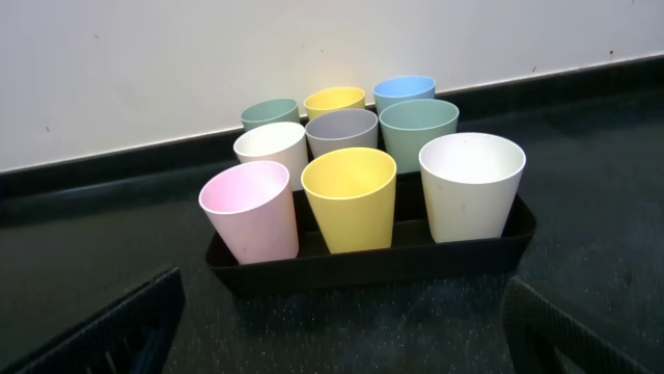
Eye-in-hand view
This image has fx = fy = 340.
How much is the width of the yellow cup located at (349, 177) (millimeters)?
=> From the image, the width of the yellow cup located at (349, 177) is estimated at 65 millimeters.
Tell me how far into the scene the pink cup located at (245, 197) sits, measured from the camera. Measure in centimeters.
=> In this image, the depth of the pink cup located at (245, 197) is roughly 30.0 centimeters.
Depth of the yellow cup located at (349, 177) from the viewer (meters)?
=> From the viewpoint of this photo, the yellow cup located at (349, 177) is 0.301 meters away.
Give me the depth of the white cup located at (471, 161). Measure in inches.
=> The depth of the white cup located at (471, 161) is 11.2 inches.
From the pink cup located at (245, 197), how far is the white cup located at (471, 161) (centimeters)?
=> A straight line from the pink cup located at (245, 197) to the white cup located at (471, 161) would be 19.8 centimeters long.
